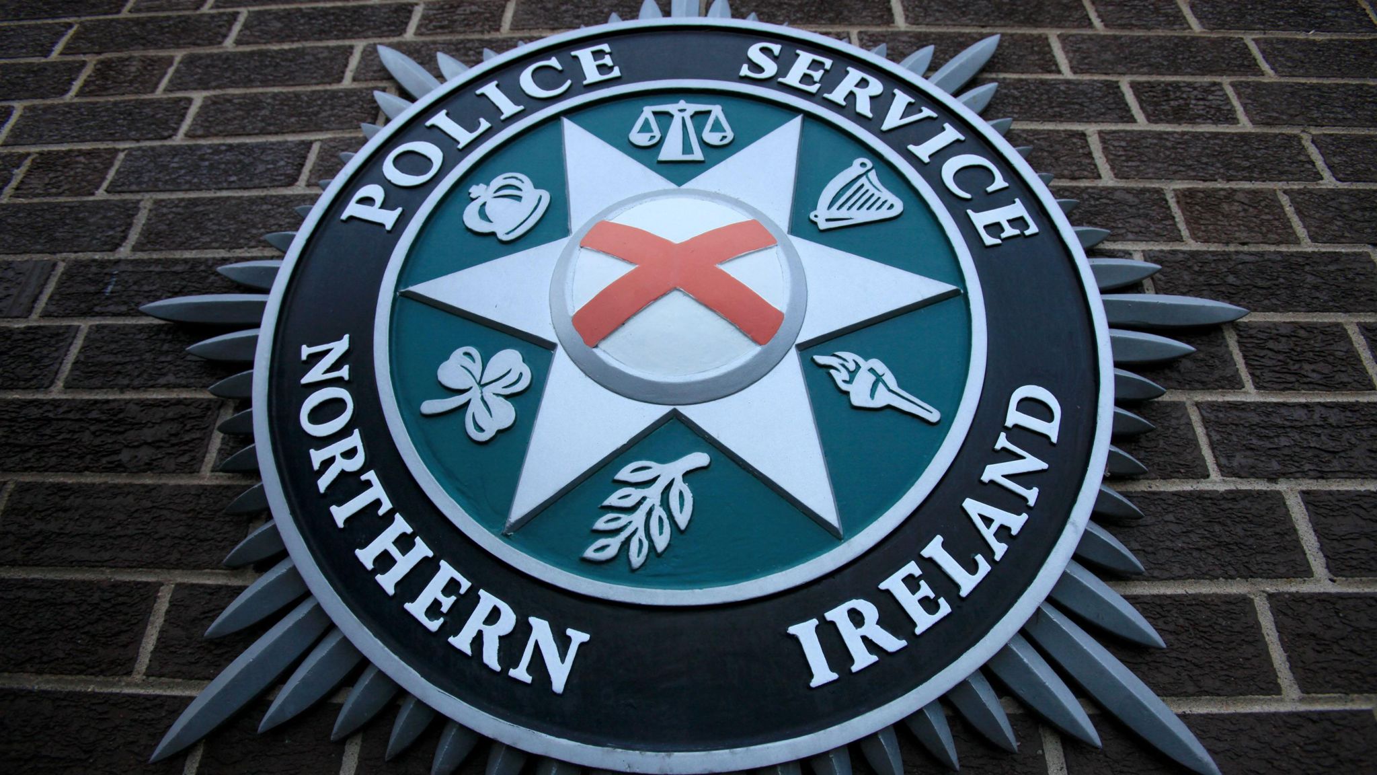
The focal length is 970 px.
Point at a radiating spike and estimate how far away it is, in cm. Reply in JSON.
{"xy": [247, 676], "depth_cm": 82.4}
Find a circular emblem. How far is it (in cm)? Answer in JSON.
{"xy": [680, 393], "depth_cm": 86.2}
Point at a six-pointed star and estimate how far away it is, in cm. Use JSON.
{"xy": [729, 420], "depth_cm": 85.5}
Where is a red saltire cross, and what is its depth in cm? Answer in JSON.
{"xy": [678, 276], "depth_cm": 90.3}
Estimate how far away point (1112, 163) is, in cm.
106.9
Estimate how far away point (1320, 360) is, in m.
0.95
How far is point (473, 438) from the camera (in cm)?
86.5
